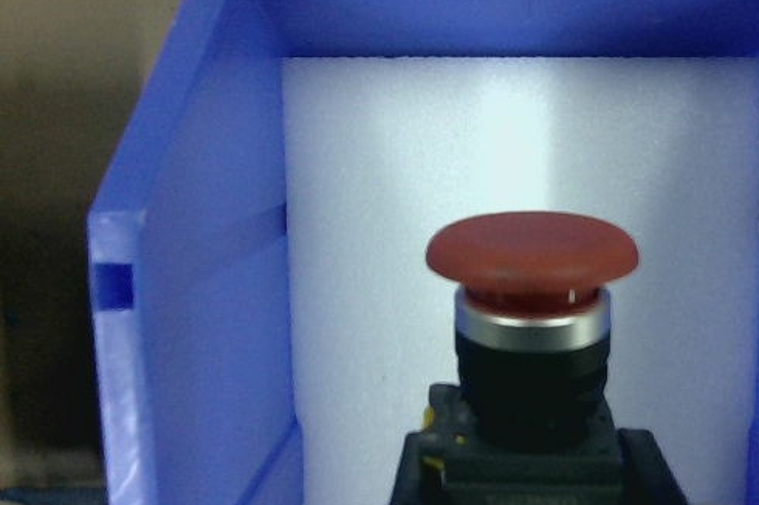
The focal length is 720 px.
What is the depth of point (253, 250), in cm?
22.8
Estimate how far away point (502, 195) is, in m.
0.262
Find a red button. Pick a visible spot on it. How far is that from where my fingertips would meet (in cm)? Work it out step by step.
Where the fingertips would meet: pixel (527, 474), depth: about 16.0 cm
Red button: pixel (541, 262), depth: about 12.9 cm
Ahead = object depth - fingertip depth = 12.9 - 16.0 = -3.1 cm
Right of the fingertips: about 0.0 cm
Down from the fingertips: about -4.9 cm
Distance = sqrt(ahead^2 + right^2 + down^2) = sqrt((-3.1)^2 + 0.0^2 + (-4.9)^2) = 5.8 cm
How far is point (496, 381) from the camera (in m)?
0.132
